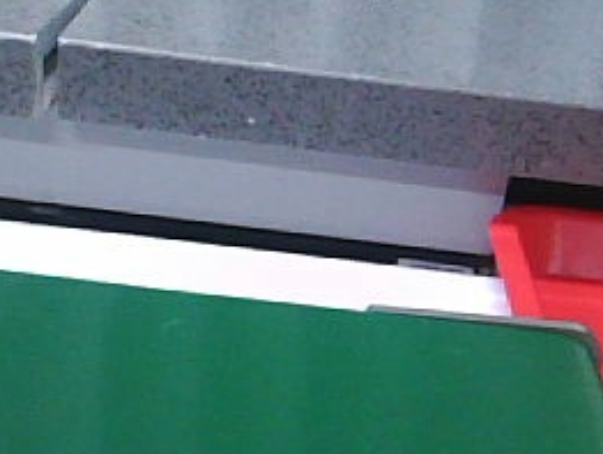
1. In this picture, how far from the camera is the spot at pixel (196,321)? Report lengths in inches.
14.0 inches
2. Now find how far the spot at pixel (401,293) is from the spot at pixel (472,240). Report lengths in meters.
0.053 meters
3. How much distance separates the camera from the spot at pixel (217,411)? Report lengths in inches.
12.4 inches
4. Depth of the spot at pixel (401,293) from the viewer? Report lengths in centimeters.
53.4 centimeters
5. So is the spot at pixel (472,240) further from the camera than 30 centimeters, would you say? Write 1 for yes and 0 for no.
1
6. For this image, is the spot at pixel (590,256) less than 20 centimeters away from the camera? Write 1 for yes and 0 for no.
0
